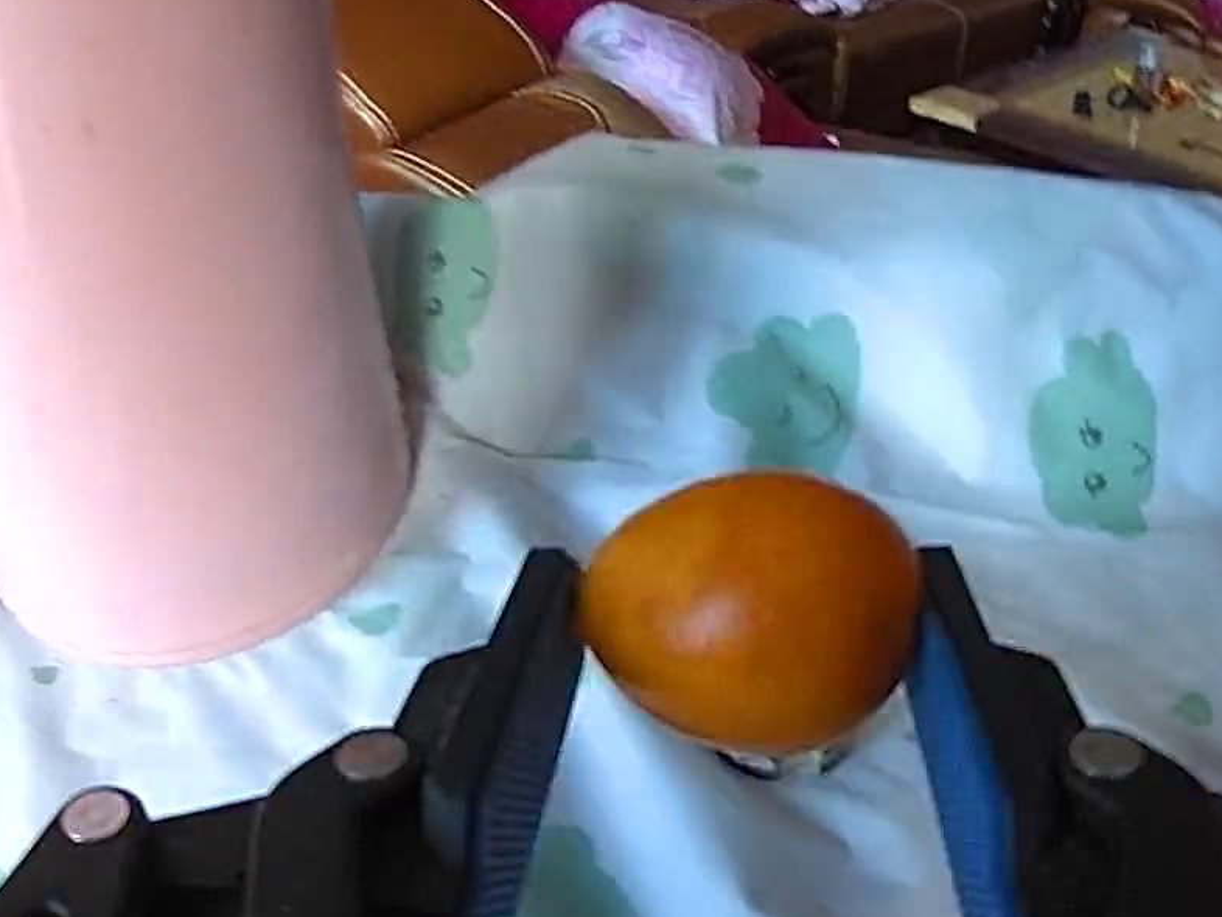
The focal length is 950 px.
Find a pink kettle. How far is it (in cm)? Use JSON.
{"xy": [98, 205], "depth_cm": 14.8}
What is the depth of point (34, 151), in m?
0.136
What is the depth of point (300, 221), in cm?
19.5
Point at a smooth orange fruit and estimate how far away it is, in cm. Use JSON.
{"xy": [754, 625], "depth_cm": 9.9}
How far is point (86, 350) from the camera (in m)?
0.158
